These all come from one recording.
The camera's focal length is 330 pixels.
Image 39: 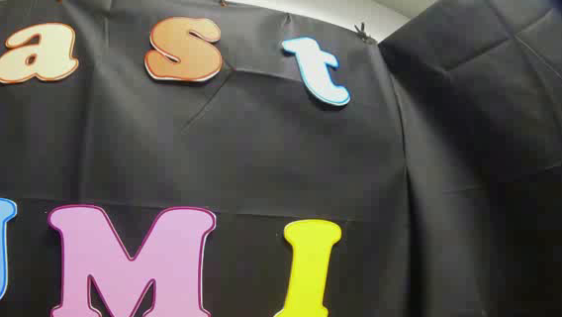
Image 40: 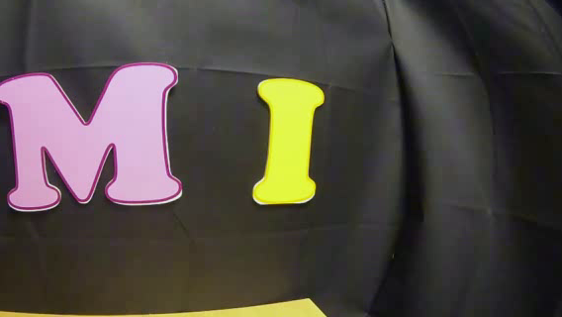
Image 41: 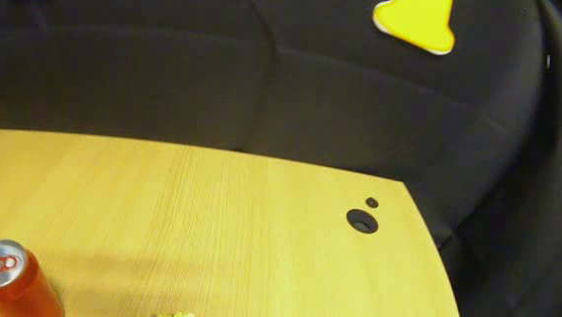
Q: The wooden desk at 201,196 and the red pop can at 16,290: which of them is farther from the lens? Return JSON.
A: {"result": "wooden desk"}
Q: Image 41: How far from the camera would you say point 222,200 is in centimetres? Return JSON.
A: {"result_cm": 44.6}
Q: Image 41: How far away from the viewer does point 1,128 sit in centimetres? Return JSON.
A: {"result_cm": 45.5}
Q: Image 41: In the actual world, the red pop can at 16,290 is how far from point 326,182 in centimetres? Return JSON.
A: {"result_cm": 50.7}
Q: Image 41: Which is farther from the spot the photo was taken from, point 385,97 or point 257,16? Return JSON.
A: {"result": "point 385,97"}
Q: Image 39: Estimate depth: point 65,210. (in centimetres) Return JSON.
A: {"result_cm": 50.2}
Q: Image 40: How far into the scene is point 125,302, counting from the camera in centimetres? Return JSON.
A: {"result_cm": 57.3}
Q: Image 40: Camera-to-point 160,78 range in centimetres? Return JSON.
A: {"result_cm": 53.2}
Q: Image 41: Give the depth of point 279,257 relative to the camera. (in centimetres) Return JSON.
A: {"result_cm": 38.2}
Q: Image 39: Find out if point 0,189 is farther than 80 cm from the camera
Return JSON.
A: {"result": false}
